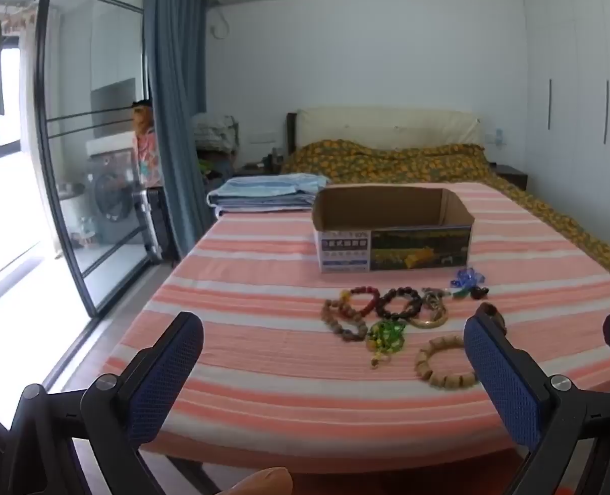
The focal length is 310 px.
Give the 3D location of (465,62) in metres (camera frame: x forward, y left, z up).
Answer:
(2.233, -1.464, 1.708)

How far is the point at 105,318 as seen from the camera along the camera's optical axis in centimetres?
160.5

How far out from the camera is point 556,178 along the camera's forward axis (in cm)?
204.3

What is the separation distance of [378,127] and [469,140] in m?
0.869

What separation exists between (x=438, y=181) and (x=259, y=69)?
1.861 meters

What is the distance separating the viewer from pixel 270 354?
37.5 cm

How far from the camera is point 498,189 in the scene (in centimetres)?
181.3

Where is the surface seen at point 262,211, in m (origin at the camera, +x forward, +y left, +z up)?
(0.840, 0.117, 0.096)

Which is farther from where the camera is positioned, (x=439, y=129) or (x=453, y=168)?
(x=439, y=129)

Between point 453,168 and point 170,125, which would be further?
point 453,168

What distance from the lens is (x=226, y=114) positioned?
271.0 centimetres

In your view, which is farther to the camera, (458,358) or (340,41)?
(340,41)

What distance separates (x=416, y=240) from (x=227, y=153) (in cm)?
243.0

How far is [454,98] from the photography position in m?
2.397

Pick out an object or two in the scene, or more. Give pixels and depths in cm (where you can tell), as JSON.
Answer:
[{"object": "pink-and-white striped bedspread", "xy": [259, 377], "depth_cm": 34.0}, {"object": "dark maroon bead bracelet", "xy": [400, 304]}, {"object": "pale wooden bead bracelet", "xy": [446, 362]}, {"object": "green glass bead string", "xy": [385, 337]}]

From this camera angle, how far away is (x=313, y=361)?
360 mm

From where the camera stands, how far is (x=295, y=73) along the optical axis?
2476mm

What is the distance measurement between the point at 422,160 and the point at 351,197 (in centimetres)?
194.0
